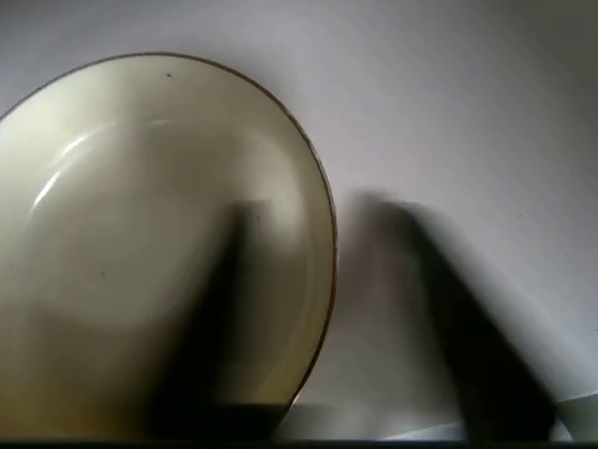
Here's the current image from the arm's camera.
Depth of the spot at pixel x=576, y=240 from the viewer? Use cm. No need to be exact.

Approx. 15 cm.

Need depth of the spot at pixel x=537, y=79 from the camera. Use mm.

Approx. 165 mm.

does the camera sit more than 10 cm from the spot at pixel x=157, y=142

Yes.

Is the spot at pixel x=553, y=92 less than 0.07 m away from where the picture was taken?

No.

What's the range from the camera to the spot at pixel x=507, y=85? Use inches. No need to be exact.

Approx. 7 in.

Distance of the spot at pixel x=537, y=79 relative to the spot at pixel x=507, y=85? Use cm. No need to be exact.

Approx. 1 cm.

